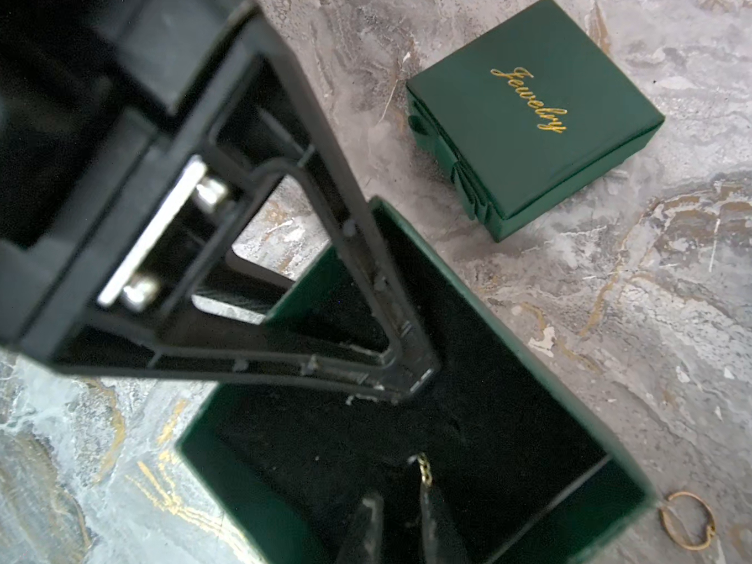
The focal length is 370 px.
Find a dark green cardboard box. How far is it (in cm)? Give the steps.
Position in the image: (527, 114)
Opposite edges: (442, 168), (610, 59)
Size in pixels = √((610 − 442)² + (168 − 59)²) = 200 px
Actual size ≈ 9.2 cm
Distance = focal length × actual size ÷ size in pixels = 370 × 9.2 ÷ 200 = 17.0 cm
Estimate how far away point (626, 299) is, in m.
0.180
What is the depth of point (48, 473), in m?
0.186
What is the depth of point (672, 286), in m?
0.180
